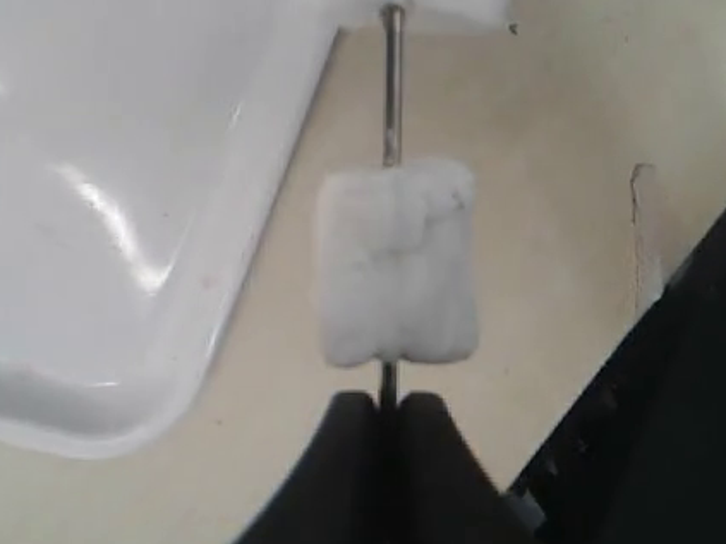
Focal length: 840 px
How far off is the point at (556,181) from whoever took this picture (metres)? 0.361
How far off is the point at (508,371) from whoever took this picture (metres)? 0.349
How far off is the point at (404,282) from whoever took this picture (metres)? 0.107
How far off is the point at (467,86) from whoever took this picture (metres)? 0.331
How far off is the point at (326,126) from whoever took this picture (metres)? 0.295
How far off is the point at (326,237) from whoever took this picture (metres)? 0.108
